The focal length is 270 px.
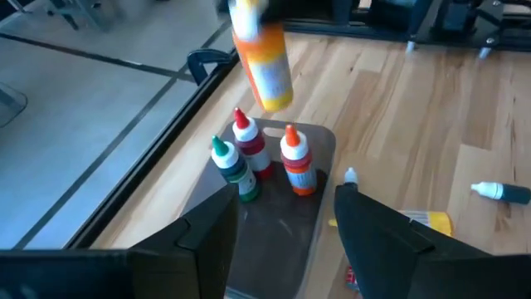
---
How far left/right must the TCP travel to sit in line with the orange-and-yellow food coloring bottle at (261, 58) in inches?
left 0.6 inches
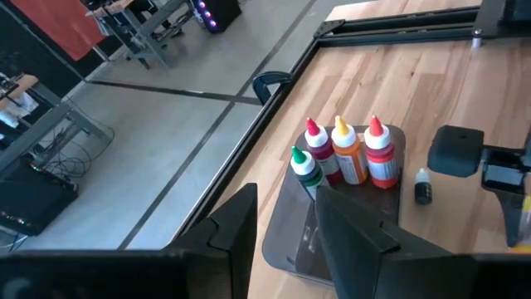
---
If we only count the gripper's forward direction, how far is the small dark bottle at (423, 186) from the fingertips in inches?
8.2 inches
